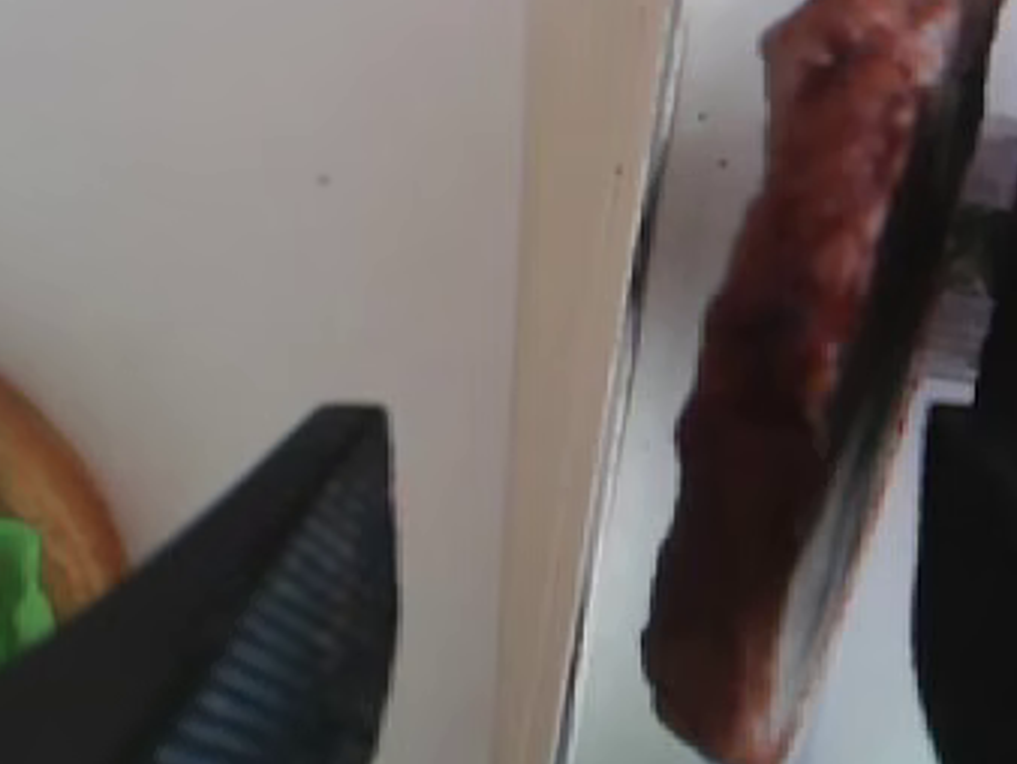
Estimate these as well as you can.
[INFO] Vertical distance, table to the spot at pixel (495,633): 0.0 in
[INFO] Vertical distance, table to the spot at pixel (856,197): 3.5 in
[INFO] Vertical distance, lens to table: 8.1 in
